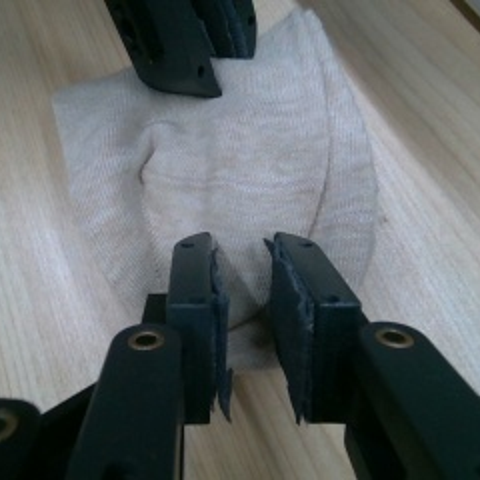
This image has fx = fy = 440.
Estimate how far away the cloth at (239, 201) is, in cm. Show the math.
Actual span ≈ 7.0 cm
Opposite edges: (92, 251), (371, 158)
Span in pixels = √((371 - 92)² + (251 - 158)²) = 294 px
Depth = focal length × actual span / span in pixels = 440 × 7.0 / 294 = 10.5 cm
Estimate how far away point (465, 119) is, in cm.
13.4
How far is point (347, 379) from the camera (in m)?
0.068
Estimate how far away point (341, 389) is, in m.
0.068
